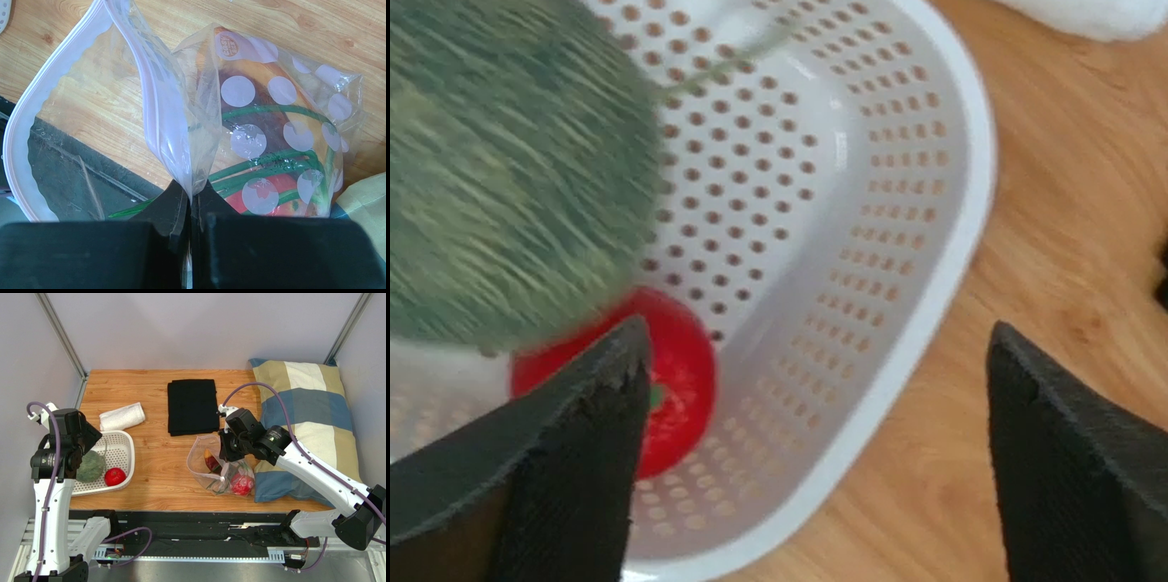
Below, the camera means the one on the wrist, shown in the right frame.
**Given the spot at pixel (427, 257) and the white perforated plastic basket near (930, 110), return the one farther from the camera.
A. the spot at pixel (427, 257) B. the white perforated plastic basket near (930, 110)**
B.

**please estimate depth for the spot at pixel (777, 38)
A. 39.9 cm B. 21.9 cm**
A.

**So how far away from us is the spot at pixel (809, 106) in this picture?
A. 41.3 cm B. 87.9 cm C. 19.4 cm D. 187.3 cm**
A.

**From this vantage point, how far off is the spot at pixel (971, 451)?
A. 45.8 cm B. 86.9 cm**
A.

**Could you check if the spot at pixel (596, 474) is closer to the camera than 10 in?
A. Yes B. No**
A.

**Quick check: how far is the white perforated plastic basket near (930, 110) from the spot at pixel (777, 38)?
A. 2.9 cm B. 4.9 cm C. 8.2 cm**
C.

